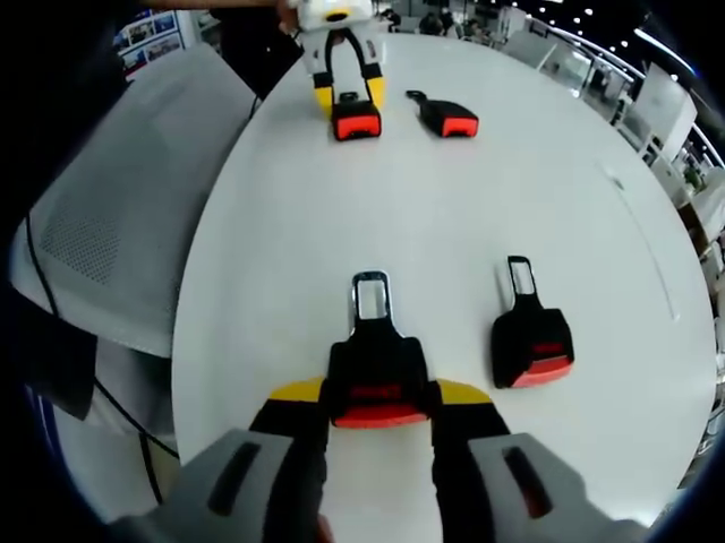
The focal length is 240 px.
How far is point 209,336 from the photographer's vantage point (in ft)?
0.453

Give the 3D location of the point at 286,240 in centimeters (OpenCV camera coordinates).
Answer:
(-6.3, -2.7, 17.0)

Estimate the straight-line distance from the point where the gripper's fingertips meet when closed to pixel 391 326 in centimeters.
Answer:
3.6

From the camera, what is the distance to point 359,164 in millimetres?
206

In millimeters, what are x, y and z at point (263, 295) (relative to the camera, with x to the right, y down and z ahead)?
(-72, 13, 151)

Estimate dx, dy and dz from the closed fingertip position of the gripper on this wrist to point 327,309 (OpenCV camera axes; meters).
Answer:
(-0.030, -0.042, 0.020)

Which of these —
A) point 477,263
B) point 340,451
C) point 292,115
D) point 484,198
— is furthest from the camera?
point 292,115

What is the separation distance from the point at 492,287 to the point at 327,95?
0.265m

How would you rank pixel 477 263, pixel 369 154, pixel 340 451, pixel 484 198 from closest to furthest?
1. pixel 340 451
2. pixel 477 263
3. pixel 484 198
4. pixel 369 154

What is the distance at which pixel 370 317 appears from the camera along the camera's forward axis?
143 millimetres

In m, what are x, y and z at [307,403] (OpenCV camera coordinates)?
(-0.025, 0.050, 0.083)

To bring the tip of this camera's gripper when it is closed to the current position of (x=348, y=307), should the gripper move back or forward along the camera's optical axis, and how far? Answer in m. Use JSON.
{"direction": "forward", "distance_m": 0.021}

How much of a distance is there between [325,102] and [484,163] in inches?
7.54

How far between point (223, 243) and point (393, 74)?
453mm

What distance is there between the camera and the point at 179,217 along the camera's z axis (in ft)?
0.622

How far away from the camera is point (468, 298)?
5.75 inches

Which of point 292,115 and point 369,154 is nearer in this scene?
point 369,154

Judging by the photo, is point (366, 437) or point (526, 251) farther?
point (526, 251)

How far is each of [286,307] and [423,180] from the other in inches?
5.98

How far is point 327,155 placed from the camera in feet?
0.705

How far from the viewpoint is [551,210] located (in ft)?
0.590

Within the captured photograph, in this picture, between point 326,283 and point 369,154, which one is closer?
point 326,283

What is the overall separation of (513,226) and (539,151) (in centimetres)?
17.8

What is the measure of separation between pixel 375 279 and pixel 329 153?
0.149 meters

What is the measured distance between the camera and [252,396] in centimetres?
12.1

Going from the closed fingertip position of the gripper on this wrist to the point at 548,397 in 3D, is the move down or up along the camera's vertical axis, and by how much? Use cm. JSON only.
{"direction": "down", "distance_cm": 1.9}

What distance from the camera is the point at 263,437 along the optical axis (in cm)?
5.9
